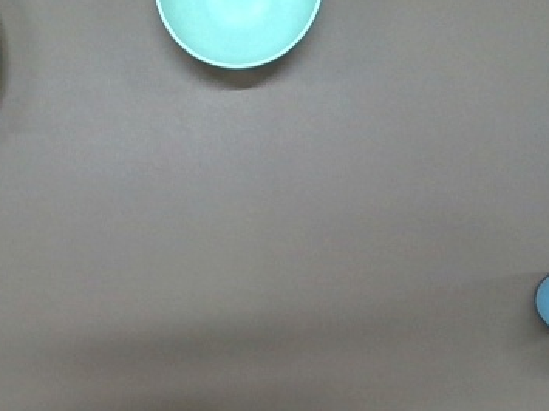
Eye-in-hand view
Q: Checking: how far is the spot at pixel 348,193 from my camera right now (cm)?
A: 56.2 cm
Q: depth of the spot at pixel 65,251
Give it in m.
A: 0.535 m
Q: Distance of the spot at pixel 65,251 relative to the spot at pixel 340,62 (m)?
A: 0.301 m
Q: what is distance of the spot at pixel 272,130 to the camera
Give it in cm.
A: 55.3 cm
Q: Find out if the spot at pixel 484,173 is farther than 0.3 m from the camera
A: Yes
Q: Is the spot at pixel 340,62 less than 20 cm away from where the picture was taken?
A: No
